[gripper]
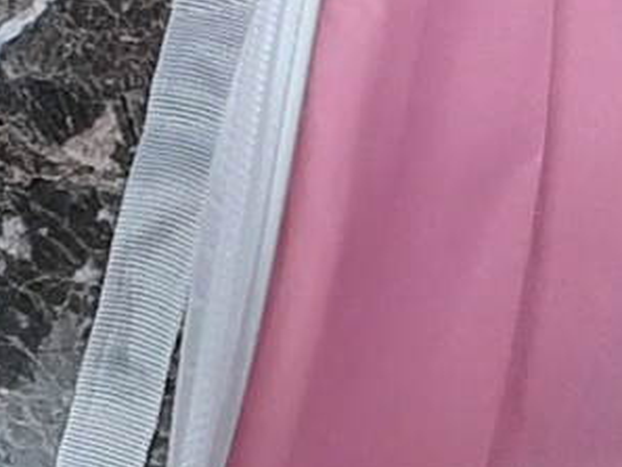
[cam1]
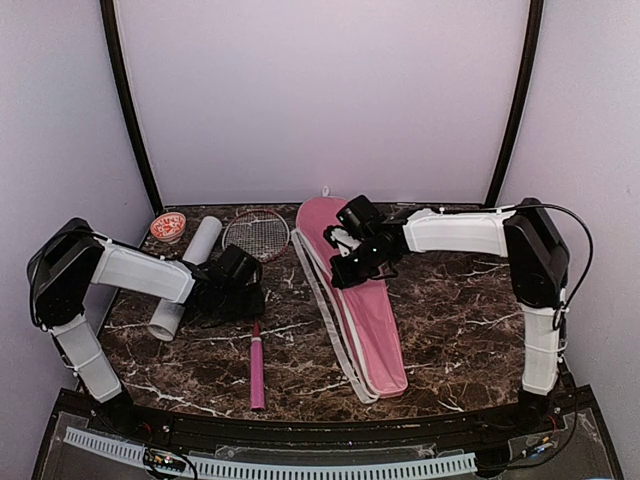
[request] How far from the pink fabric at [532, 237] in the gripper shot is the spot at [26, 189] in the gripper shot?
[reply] 11.3 cm.
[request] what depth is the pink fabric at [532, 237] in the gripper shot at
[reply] 14.8 cm.
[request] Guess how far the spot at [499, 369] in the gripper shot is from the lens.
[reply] 14.6 cm.
